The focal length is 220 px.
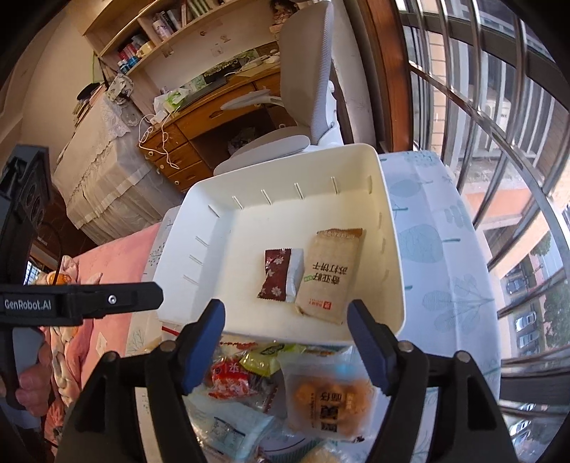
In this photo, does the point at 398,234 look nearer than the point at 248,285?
Yes

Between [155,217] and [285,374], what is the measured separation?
1649 mm

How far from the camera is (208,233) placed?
15.45 inches

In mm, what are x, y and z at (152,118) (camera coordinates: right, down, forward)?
(-879, -833, 1065)

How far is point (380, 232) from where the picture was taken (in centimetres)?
27.0

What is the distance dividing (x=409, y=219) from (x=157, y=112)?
4.893 feet

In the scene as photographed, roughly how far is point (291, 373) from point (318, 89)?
0.545 metres

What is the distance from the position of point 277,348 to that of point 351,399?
0.296ft

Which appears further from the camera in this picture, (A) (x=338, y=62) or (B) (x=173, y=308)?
(A) (x=338, y=62)

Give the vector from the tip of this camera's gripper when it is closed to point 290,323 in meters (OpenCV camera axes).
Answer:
(0.005, 0.064, 0.136)

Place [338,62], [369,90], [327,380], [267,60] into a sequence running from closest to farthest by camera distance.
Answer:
[327,380]
[338,62]
[369,90]
[267,60]

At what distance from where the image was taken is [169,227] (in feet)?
1.602

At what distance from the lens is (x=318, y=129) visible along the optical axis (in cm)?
52.0

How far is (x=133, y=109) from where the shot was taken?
3.318 feet

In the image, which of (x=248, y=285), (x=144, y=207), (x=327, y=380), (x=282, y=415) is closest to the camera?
(x=327, y=380)

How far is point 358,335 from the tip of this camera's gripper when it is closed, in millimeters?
49

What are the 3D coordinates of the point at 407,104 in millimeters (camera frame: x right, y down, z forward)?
(440, -508, 584)

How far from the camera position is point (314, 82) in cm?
43.1

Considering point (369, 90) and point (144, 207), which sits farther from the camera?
point (144, 207)

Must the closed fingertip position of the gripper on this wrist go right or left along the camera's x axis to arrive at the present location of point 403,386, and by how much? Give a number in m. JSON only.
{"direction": "right", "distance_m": 0.037}

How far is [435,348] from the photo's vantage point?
0.608ft

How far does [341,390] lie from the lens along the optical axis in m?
0.153

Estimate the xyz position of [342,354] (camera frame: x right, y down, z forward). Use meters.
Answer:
(0.049, 0.096, 0.170)

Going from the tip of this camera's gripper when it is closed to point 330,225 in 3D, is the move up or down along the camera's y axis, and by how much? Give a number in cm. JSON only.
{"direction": "up", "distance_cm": 6.5}

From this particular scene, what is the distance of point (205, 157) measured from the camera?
120.2 cm

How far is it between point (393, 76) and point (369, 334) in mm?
798

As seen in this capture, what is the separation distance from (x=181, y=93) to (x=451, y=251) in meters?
1.529
